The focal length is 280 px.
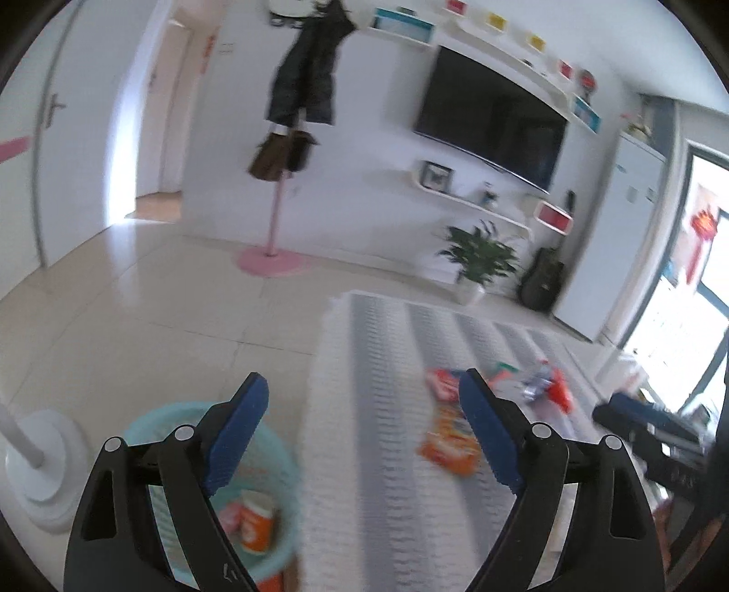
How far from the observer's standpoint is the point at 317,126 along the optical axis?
4.509ft

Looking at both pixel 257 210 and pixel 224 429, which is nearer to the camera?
pixel 224 429

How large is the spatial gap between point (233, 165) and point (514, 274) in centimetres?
214.1

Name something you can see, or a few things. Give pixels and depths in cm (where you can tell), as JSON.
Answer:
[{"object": "potted plant", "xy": [478, 259], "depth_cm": 152.6}, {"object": "red packet", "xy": [439, 381], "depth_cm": 39.9}, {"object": "teal basket", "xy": [150, 421], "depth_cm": 27.9}, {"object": "orange cup", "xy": [256, 518]}, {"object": "pink coat stand", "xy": [273, 259], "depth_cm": 151.7}, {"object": "grey striped cloth", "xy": [374, 455], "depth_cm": 28.7}]

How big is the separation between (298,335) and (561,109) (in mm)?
2291

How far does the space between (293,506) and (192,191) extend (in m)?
1.817

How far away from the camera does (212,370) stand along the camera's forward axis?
78.7 centimetres

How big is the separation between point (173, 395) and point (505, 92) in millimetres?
2238

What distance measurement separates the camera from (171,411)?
30.9 cm

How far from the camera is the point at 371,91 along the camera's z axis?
1.284 metres

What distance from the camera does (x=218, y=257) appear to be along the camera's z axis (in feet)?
4.701

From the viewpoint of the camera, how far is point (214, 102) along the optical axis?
3.904ft

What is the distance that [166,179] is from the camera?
2.388 metres

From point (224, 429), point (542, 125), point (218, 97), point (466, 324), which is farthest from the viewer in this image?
point (542, 125)

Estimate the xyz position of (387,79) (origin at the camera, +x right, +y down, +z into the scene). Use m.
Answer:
(0.138, -1.275, 1.246)

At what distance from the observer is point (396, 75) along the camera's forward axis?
4.042 ft

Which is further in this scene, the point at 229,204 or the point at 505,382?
the point at 229,204

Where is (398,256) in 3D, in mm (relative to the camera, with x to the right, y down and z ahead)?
(229, -290, 1822)
